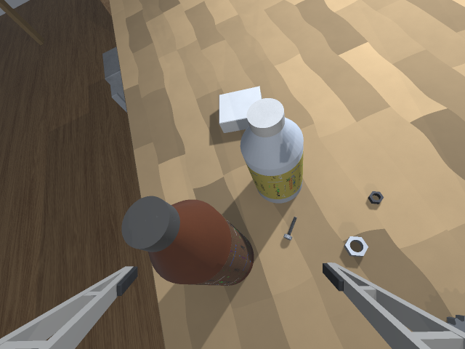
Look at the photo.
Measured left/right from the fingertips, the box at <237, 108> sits 1 centimetre right.
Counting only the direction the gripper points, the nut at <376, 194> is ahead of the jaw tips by 14 centimetres.
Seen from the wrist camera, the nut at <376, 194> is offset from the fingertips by 17 centimetres right.
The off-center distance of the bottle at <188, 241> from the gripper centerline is 3 centimetres left.
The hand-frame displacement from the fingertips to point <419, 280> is 19 centimetres right, 6 centimetres down and 10 centimetres forward.
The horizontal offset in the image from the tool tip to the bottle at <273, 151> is 4 centimetres right.
